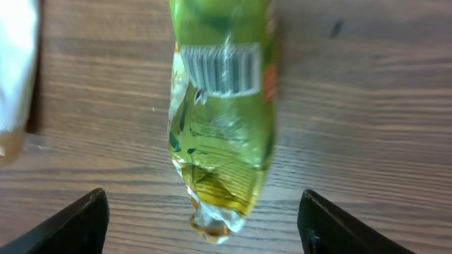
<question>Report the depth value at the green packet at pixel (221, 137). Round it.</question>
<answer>12 centimeters</answer>
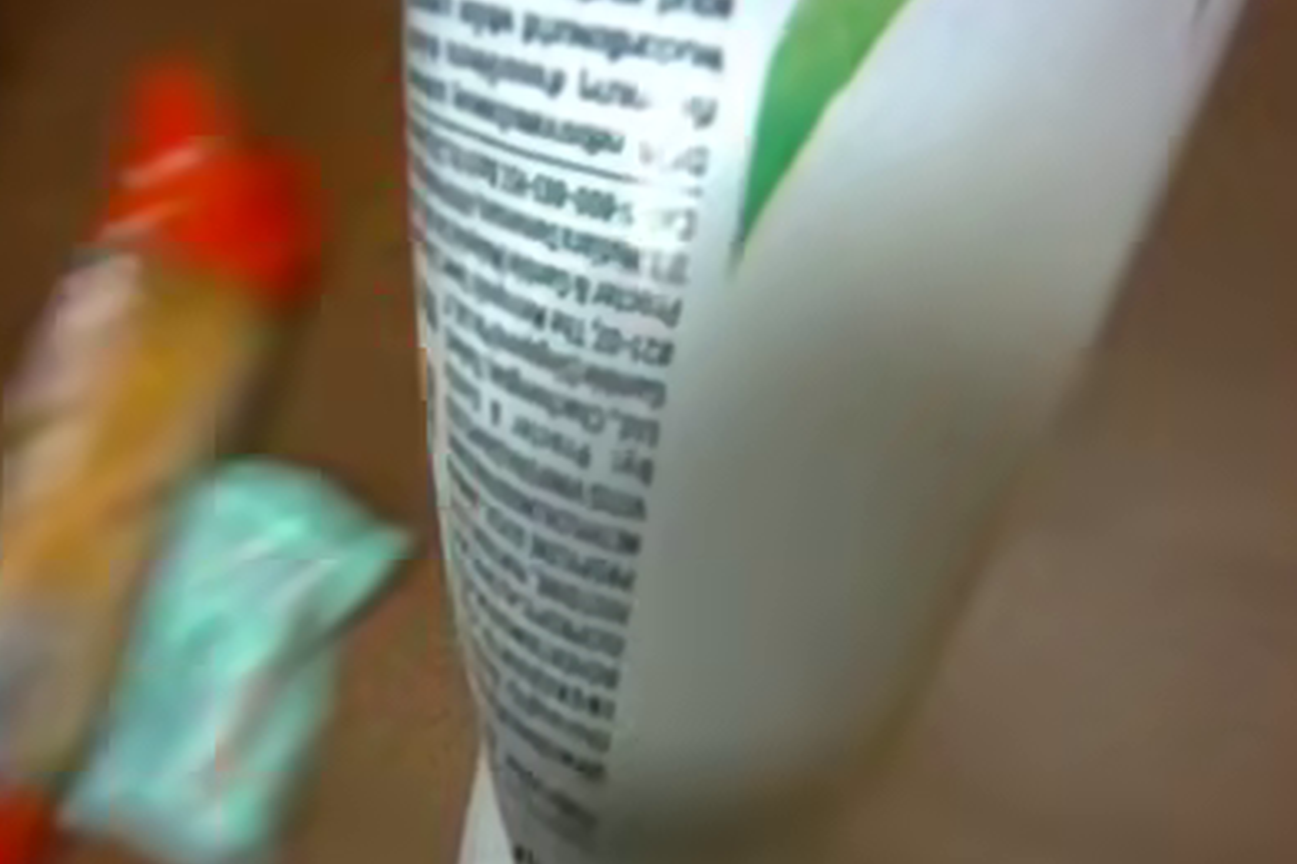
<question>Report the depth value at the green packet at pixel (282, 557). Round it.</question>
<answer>35 centimeters</answer>
